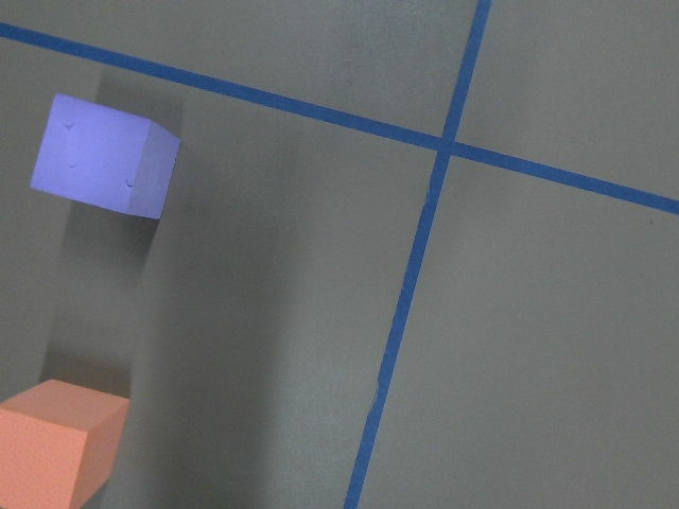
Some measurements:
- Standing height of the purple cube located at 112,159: 6.2 centimeters
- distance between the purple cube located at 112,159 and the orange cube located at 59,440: 17.2 centimeters
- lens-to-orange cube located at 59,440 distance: 29.3 centimeters
